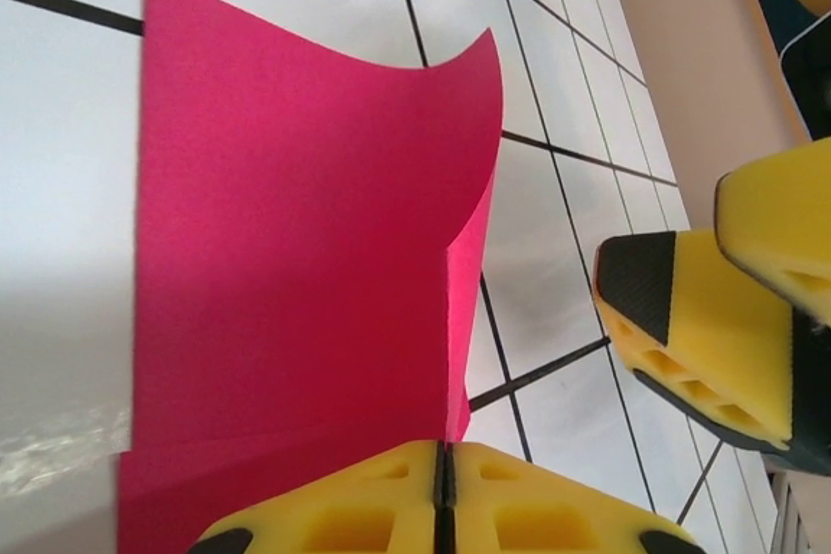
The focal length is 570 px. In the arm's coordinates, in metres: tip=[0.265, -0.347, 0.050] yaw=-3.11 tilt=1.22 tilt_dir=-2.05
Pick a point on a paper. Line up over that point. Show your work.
Paper: at (316, 178)
Spot straight below the gripper: (288, 486)
Error right in the image ≈ -0.006 m (measured in the arm's xy plane; from this camera angle, the point appears right of the landing spot)
Error up in the image ≈ 0.072 m
Image right, in the arm's axes = (cos(yaw), sin(yaw)) = (cos(-3.11), sin(-3.11)) = (-1.000, -0.032)
Image up, in the arm's axes = (-sin(yaw), cos(yaw)) = (0.032, -1.000)
Move = error right × image right + error up × image up = -0.006 × (-1.000, -0.032) + 0.072 × (0.032, -1.000) = (0.008, -0.072) m
New position = tip + move = (0.265, -0.347) + (0.008, -0.072) = (0.273, -0.419) m
Distance to move = √(0.008² + (-0.072)²) = 0.072 m
Already lined up (within 0.02 m)? 0.072 ≥ 0.02, so no
